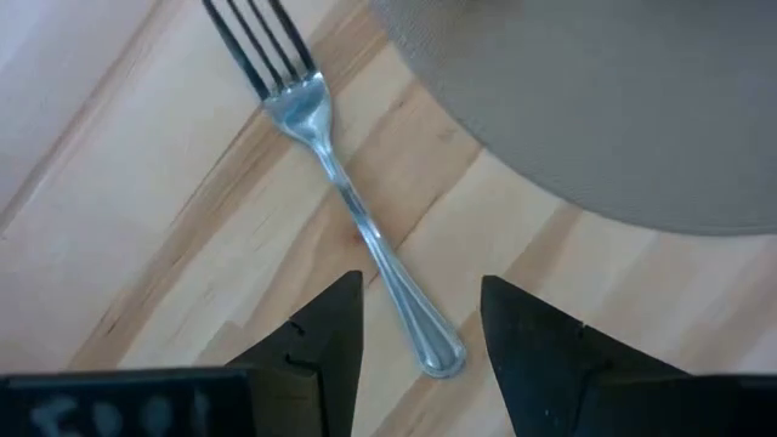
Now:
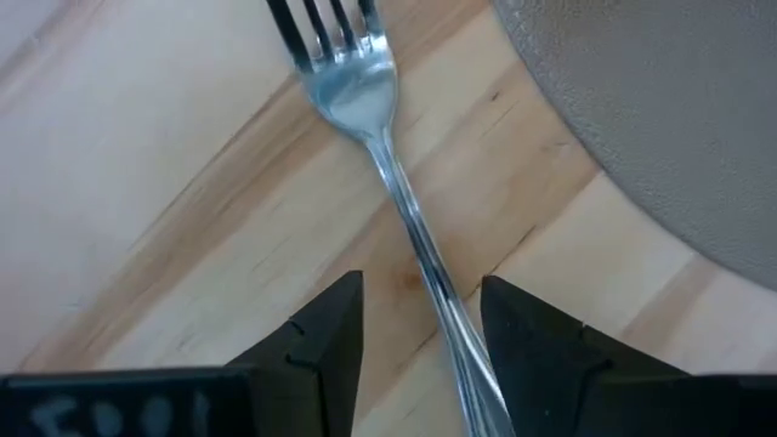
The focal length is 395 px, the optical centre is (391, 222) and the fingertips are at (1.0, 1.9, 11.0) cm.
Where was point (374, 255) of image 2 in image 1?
[327, 224]
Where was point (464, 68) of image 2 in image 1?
[377, 87]
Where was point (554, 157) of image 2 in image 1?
[448, 140]
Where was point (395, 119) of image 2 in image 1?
[332, 129]
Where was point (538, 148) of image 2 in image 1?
[436, 136]
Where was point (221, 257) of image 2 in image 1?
[225, 234]
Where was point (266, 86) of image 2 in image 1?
[243, 116]
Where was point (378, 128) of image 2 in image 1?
[321, 136]
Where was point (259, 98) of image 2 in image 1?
[239, 124]
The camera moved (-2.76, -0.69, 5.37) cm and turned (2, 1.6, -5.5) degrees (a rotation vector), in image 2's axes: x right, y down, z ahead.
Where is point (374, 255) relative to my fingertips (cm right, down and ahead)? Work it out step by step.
Match in image 1: (327, 224)
Lens distortion: small
With the camera's turn undone = (327, 224) rotated by (-2, -1.6, 5.5) degrees = (315, 231)
Disparity in x = 315 - 374 = -59 px
Pixels from centre = 315 - 391 = -76 px
Depth = (focal length * move right - pixels from centre * move ahead) / disparity = (395 * (-2.76) - (-76) * 5.37) / (-59) = (-1090.2 - (-408.12)) / (-59) = -682.08 / (-59) = 11.6 cm
Right of the camera = (x - centre x) * depth / focal length = (374 - 391) * 11.6 / 395 = -0.5 cm
Down from the camera = (y - centre y) * depth / focal length = (255 - 222) * 11.6 / 395 = 1.0 cm
Offset = (right, down, depth) - fingertips = (-0.5, 1.0, 11.6) - (1.0, 1.9, 11.0) = (-1.5, -0.9, 0.6) cm
Between the fingers? maybe
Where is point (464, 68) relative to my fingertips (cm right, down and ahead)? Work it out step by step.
Match in image 1: (377, 87)
Lens distortion: small
With the camera's turn undone = (377, 87) rotated by (-2, -1.6, 5.5) degrees = (378, 101)
Disparity in x = 378 - 464 = -86 px
Pixels from centre = 378 - 391 = -13 px
Depth = (focal length * move right - pixels from centre * move ahead) / disparity = (395 * (-2.76) - (-13) * 5.37) / (-86) = (-1090.2 - (-69.81)) / (-86) = -1020.39 / (-86) = 11.9 cm
Right of the camera = (x - centre x) * depth / focal length = (464 - 391) * 11.9 / 395 = 2.2 cm
Down from the camera = (y - centre y) * depth / focal length = (68 - 222) * 11.9 / 395 = -4.6 cm
Offset = (right, down, depth) - fingertips = (2.2, -4.6, 11.9) - (1.0, 1.9, 11.0) = (1.2, -6.5, 0.9) cm
Between the fingers? no
